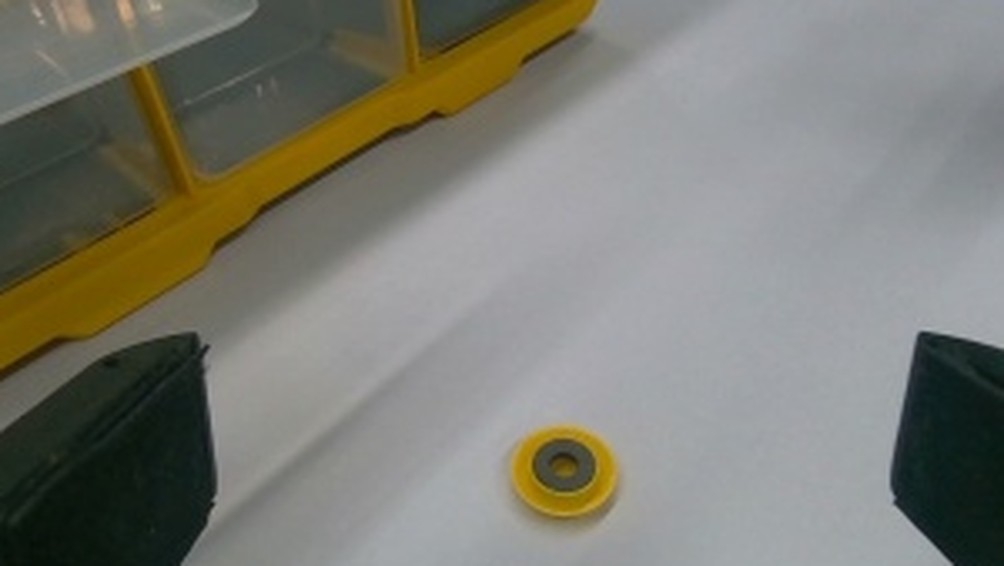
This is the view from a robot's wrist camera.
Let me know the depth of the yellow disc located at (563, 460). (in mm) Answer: approx. 208 millimeters
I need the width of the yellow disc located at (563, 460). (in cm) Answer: approx. 2.9 centimeters
